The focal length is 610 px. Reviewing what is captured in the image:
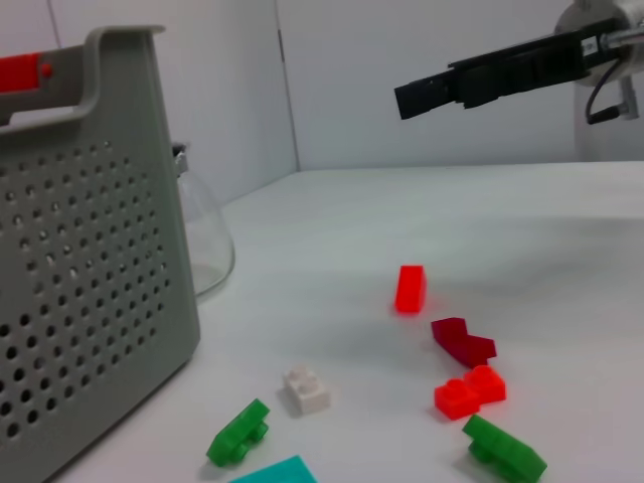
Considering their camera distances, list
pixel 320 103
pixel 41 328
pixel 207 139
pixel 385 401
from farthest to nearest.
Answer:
pixel 320 103
pixel 207 139
pixel 385 401
pixel 41 328

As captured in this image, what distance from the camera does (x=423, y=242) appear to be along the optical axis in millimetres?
547

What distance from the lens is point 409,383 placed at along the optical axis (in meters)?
0.326

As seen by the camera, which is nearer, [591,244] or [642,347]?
[642,347]

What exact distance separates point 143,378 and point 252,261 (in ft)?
0.789

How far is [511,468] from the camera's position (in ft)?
0.805

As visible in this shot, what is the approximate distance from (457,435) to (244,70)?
2.128ft

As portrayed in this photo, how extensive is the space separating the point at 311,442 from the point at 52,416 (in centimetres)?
11.6

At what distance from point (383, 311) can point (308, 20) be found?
22.93 inches

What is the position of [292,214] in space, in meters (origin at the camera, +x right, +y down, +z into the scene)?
(-0.027, -0.035, 0.702)

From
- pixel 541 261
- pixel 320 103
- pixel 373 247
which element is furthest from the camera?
pixel 320 103

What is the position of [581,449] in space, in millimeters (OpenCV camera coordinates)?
(112, 86, 261)

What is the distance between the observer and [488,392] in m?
0.298

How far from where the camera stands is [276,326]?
1.364 ft

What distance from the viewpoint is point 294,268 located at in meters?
0.526

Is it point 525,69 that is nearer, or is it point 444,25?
point 525,69

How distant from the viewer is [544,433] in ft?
0.900

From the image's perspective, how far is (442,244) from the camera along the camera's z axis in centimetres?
53.7

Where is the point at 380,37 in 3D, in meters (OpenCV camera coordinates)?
(0.088, -0.282, 0.835)

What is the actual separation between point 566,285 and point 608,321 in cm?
5.9

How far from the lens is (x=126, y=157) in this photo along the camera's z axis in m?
0.313

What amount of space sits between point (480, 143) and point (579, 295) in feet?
1.509

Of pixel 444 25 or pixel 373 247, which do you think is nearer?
pixel 373 247
